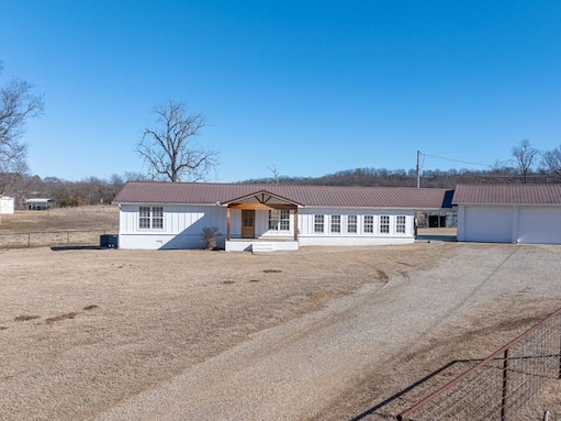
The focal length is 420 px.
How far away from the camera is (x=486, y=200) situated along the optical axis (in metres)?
27.5

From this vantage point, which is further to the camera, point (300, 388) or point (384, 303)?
point (384, 303)

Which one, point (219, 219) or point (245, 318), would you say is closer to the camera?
point (245, 318)

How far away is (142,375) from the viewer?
21.8 ft

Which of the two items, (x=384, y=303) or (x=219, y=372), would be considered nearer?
(x=219, y=372)

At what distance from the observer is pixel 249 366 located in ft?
22.6

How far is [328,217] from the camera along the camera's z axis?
27.3m

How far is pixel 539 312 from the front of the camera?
9834 millimetres

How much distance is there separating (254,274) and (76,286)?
19.7 ft

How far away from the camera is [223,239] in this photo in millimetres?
25458

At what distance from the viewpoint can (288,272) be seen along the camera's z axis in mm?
16636

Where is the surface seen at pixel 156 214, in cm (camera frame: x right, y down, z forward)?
(-736, 29, 2560)

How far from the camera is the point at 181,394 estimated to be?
5941 millimetres

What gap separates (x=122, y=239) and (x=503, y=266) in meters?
20.5

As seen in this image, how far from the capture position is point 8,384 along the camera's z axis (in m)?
6.41

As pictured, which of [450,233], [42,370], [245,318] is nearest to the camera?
[42,370]

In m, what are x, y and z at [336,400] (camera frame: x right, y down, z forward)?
(0.77, 2.59, 5.65)

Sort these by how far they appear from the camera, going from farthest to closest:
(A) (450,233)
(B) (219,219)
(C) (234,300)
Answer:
(A) (450,233)
(B) (219,219)
(C) (234,300)

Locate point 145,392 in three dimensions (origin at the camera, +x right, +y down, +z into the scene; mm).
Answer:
(-1895, 2575, 6025)

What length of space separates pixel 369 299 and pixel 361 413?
657 cm

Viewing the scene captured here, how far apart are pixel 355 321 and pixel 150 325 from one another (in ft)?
14.8

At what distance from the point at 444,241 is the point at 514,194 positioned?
18.4 feet

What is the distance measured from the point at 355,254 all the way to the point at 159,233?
38.2ft
